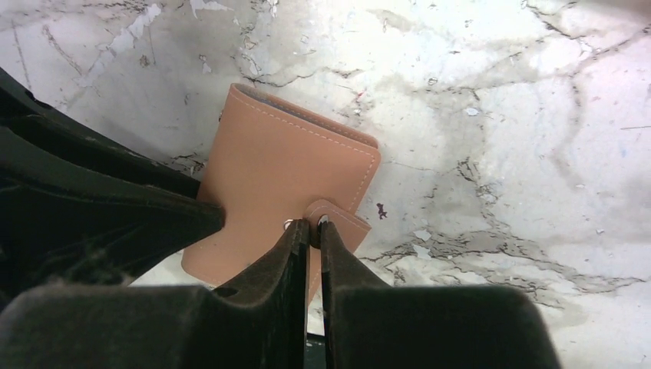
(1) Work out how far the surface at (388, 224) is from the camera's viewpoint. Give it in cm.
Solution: approximately 18 centimeters
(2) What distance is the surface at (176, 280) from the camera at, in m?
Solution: approximately 0.21 meters
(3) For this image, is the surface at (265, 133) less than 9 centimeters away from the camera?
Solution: no
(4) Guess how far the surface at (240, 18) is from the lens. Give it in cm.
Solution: approximately 15 centimeters
